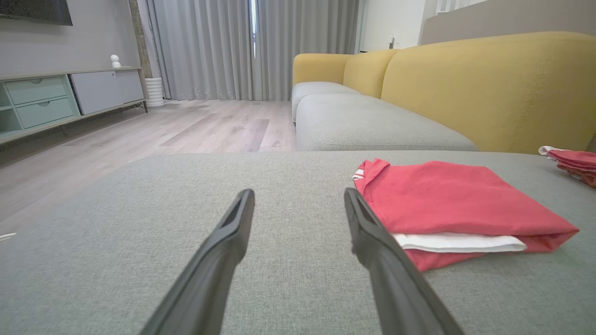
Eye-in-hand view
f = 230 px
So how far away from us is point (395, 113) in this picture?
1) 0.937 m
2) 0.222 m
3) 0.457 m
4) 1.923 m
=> 1)
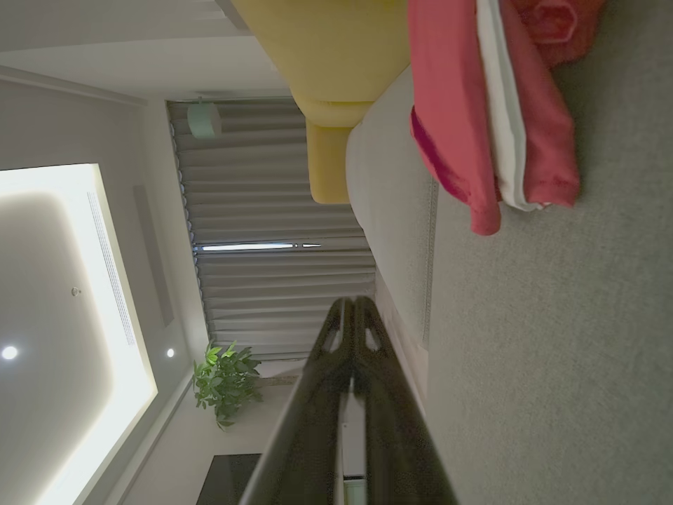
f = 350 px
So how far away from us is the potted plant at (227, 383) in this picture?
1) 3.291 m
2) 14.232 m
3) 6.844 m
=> 1)
